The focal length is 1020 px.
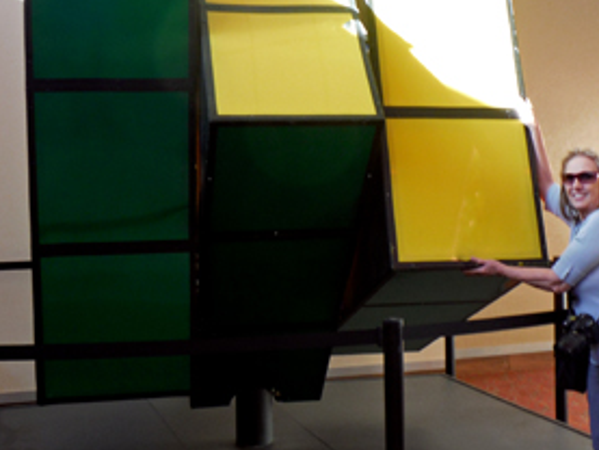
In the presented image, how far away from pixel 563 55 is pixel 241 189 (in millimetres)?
4952

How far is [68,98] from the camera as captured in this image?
4270 millimetres

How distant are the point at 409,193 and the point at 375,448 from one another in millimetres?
1655

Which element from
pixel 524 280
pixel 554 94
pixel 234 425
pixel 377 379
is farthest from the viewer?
pixel 554 94

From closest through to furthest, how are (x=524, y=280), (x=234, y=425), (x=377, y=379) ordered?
(x=524, y=280) < (x=234, y=425) < (x=377, y=379)

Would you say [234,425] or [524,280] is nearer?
[524,280]

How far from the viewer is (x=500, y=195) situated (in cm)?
430

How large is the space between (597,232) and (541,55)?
4.58 metres

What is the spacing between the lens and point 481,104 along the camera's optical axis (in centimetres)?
429

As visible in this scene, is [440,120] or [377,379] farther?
[377,379]

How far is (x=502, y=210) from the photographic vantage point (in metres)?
4.29

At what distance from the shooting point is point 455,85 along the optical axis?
4291 mm

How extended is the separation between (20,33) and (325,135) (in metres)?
3.64

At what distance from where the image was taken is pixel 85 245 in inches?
174

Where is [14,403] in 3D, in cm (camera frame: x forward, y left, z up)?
(659, 181, -113)

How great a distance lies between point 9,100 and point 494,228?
3814 millimetres

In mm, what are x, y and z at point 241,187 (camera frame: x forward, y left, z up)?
(3934, 225, 148)

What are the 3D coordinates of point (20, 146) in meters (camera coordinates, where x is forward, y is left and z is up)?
(6.82, 1.86, 0.53)

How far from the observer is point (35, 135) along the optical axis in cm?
426

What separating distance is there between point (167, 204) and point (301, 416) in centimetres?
195

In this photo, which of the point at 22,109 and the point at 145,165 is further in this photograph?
the point at 22,109

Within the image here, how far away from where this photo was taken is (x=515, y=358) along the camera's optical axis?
8.11m

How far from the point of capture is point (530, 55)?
317 inches
